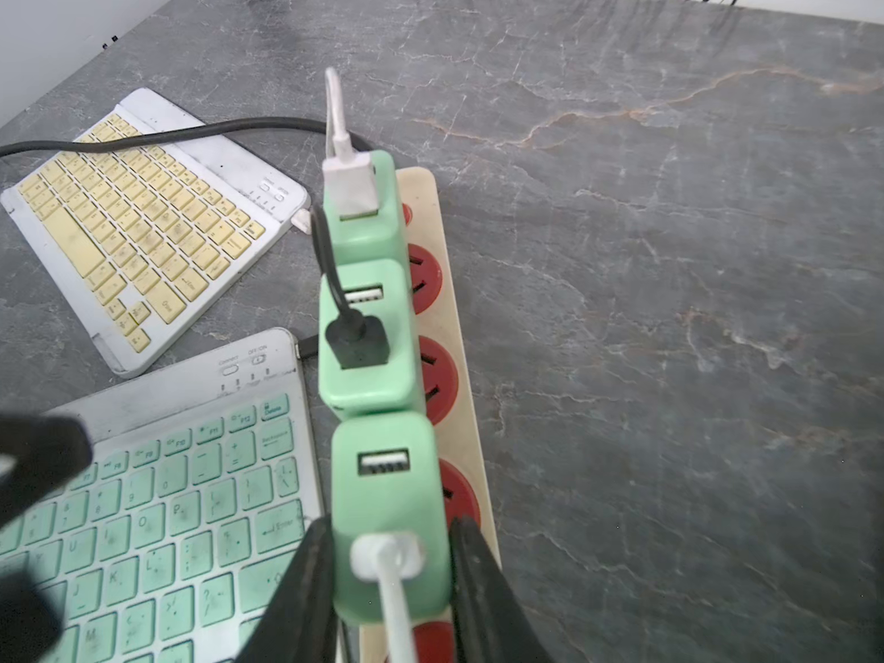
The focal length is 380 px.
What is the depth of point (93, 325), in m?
0.23
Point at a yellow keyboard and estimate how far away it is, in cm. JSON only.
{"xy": [150, 235], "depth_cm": 25.7}
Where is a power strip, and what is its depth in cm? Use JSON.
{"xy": [450, 405], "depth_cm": 13.0}
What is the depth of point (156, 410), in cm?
19.5
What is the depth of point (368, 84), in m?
0.29
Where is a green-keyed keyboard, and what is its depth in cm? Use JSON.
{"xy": [158, 547], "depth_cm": 16.4}
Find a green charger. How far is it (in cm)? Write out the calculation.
Pixel: (386, 474)
Endpoints: (332, 521), (444, 512)
Span in the image = √((444 − 332)² + (521 − 512)²) = 112 px
Real span ≈ 2.5 cm
Distance = focal length × real span ÷ span in the image = 380 × 2.5 ÷ 112 = 8.5 cm
